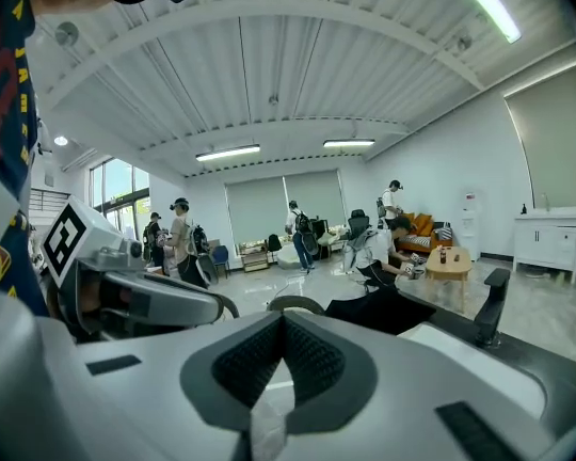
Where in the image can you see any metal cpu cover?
I'd need a view that shows the metal cpu cover, and this one doesn't.
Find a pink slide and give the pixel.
I can't answer that: there isn't a pink slide in the photo.
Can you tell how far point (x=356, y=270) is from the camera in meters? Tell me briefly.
2.98 m, roughly.
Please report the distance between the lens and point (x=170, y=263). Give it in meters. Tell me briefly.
Close to 3.50 m.
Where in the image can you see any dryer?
I can't find the dryer in this picture.
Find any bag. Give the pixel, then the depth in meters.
(x=385, y=310), 0.45 m
